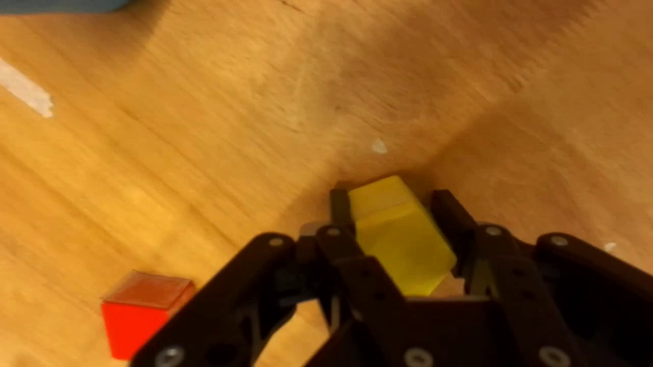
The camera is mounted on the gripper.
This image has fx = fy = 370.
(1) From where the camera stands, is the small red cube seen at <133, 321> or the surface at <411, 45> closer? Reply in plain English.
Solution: The small red cube seen at <133, 321> and the surface at <411, 45> differ in depth, and the closer of them is the surface at <411, 45>.
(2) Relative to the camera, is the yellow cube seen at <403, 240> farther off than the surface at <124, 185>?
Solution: No.
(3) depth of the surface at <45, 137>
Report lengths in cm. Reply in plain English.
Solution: The surface at <45, 137> sits 20.2 centimeters from the camera.
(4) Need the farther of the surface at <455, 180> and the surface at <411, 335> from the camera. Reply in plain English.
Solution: From the camera's viewpoint, the farther of the surface at <455, 180> and the surface at <411, 335> is the surface at <455, 180>.
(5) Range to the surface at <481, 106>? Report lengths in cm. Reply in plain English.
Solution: The camera sees the surface at <481, 106> at a depth of 16.0 centimeters.
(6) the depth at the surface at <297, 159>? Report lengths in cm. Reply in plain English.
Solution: The photo places the surface at <297, 159> at a depth of 18.1 centimeters.
